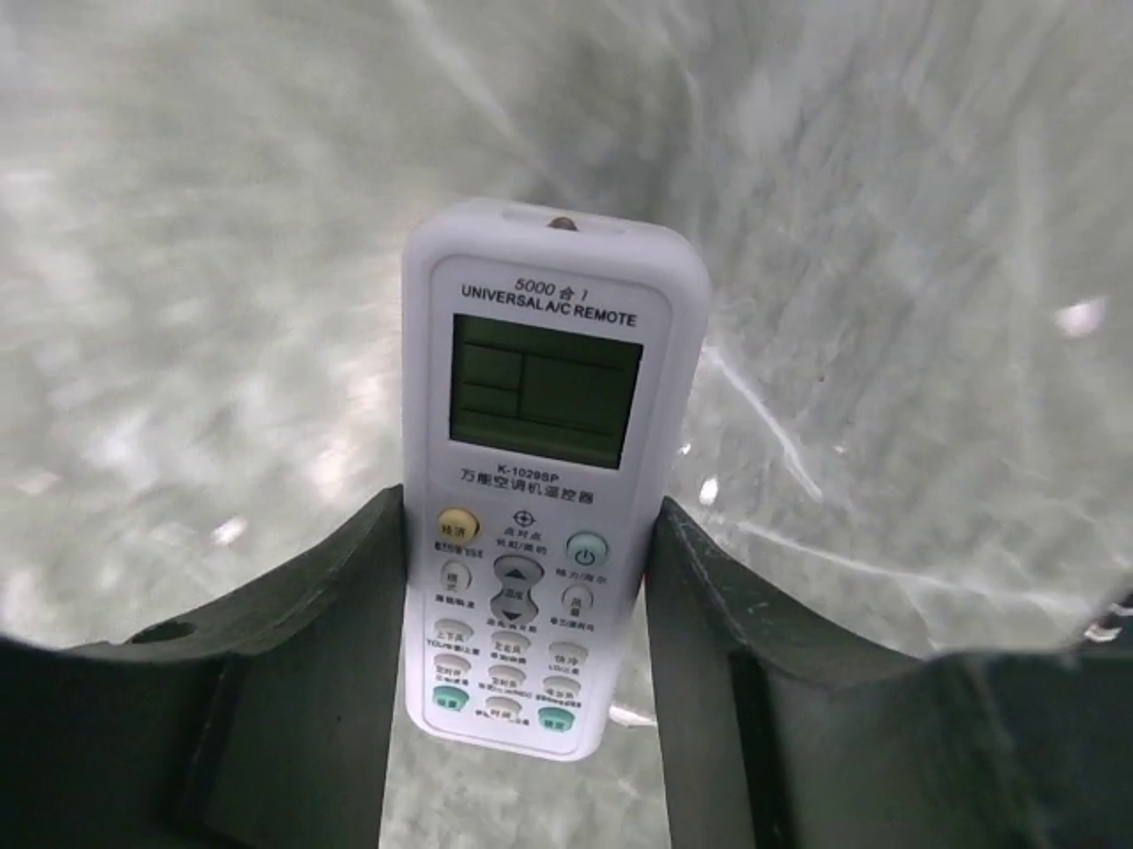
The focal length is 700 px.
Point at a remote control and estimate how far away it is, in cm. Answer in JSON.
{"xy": [533, 391], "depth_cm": 11.6}
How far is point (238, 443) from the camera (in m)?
0.196
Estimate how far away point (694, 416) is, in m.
0.192
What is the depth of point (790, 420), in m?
0.192
